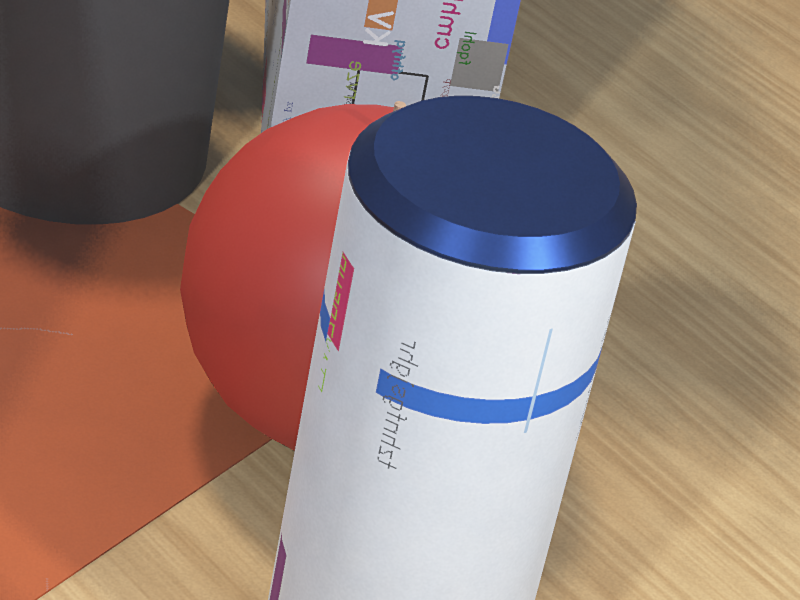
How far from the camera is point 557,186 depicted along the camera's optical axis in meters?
0.452

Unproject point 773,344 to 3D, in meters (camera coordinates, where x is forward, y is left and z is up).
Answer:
(0.657, -0.097, -0.012)

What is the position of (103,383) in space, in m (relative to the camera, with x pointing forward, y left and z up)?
(0.599, 0.070, -0.020)

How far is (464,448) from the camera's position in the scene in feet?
1.509

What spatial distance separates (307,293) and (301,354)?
14mm

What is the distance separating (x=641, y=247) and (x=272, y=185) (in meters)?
0.161

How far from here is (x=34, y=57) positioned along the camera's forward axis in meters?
0.620

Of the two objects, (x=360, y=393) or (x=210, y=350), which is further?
(x=210, y=350)

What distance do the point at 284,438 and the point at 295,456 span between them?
0.072 meters

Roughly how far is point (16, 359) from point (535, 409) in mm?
183

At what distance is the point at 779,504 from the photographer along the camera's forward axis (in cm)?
60.5

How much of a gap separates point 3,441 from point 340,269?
0.483ft

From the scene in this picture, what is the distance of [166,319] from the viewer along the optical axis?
623mm

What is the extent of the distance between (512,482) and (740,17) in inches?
14.19

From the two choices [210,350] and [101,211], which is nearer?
[210,350]

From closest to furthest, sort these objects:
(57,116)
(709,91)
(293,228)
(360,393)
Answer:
(360,393) → (293,228) → (57,116) → (709,91)

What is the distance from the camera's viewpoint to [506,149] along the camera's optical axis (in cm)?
45.9

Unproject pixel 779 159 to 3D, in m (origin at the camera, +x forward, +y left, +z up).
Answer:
(0.732, -0.110, 0.041)

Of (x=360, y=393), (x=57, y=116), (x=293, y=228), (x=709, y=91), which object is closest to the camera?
(x=360, y=393)

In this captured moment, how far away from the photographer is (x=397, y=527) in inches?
18.61

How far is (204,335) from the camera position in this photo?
56.2 cm

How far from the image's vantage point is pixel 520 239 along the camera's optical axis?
43.7cm
